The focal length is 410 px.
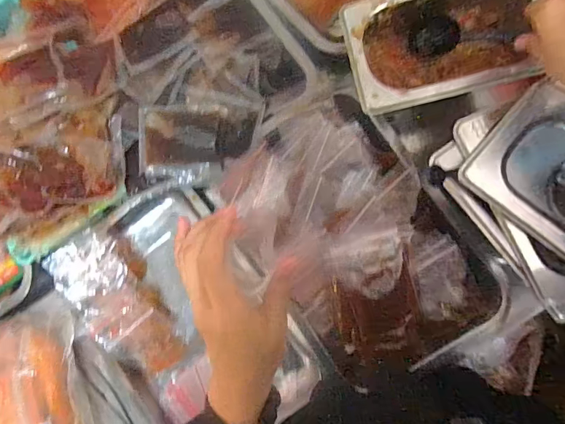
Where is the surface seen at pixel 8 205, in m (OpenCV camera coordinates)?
(-0.309, -0.007, 0.430)

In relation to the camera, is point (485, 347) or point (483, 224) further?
point (485, 347)

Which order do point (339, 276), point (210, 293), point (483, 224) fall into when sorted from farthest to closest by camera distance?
point (339, 276)
point (483, 224)
point (210, 293)

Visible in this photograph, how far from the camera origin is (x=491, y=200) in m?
0.384

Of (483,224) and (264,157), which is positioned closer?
(483,224)

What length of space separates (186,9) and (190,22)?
1.8 centimetres

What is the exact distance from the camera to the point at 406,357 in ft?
1.482

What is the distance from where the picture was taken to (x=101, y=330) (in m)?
0.441

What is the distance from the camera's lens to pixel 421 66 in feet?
1.438

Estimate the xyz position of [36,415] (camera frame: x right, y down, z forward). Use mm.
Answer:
(-269, 222, 433)

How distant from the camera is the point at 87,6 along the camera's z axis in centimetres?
44.7

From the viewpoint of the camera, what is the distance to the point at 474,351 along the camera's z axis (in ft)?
1.441

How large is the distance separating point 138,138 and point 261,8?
0.661ft

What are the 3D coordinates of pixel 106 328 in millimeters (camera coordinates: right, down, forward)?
(-195, 127, 442)

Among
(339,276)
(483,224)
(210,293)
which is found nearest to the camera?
(210,293)

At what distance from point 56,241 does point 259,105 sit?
27.2cm

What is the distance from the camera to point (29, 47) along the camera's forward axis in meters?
0.428

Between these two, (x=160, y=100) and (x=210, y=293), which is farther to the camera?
(x=160, y=100)

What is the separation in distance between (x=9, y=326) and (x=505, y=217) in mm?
531

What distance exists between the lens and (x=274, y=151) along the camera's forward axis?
17.60 inches

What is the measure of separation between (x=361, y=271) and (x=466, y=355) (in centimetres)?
13.0

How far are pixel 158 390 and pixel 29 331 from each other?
0.541 ft

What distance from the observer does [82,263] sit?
44.9cm
